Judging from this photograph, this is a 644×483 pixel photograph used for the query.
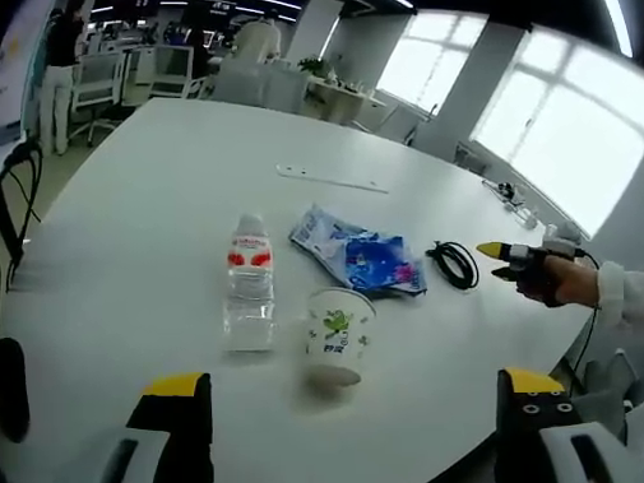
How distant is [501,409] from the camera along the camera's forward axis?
7.1 cm

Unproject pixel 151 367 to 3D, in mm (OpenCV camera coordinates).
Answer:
(-161, 110, 190)

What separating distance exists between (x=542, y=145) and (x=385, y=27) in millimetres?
4036

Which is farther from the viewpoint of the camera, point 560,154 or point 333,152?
point 560,154

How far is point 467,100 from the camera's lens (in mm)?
2513

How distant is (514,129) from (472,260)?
8.442 ft

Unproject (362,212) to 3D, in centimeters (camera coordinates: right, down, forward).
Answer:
(8.2, -6.0, 54.2)

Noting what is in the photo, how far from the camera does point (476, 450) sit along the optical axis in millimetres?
206

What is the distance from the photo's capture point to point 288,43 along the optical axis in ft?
15.128

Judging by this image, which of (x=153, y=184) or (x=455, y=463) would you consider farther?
(x=153, y=184)

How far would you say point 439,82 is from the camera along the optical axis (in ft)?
9.860

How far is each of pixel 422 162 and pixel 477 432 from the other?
1.126 meters

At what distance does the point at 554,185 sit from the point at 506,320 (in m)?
2.290

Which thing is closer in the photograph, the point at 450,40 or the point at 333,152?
the point at 333,152

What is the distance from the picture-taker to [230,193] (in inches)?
17.44

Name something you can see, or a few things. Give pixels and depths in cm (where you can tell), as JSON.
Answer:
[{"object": "clear water bottle", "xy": [249, 287]}, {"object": "black chair", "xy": [13, 390]}, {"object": "coiled black cable", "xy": [454, 263]}, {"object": "thin white strip", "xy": [332, 177], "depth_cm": 62.6}, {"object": "white table", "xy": [156, 209], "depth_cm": 35.1}, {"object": "paper cup", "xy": [341, 335], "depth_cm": 22.5}]

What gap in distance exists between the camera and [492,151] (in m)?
2.344

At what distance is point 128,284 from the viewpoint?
0.800ft
